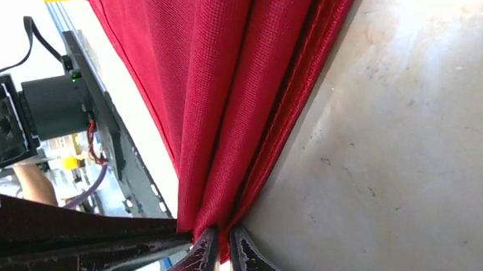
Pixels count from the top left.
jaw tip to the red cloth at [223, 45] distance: 7.9 cm
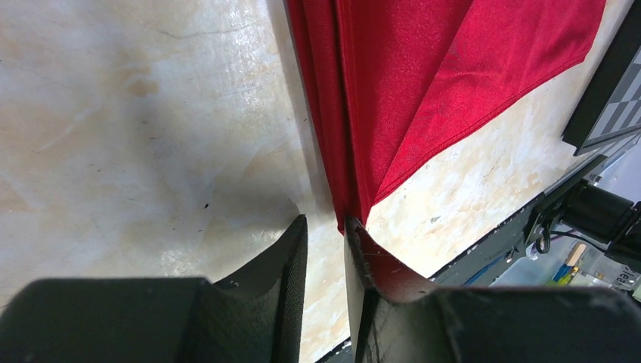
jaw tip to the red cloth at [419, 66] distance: 8.2 cm
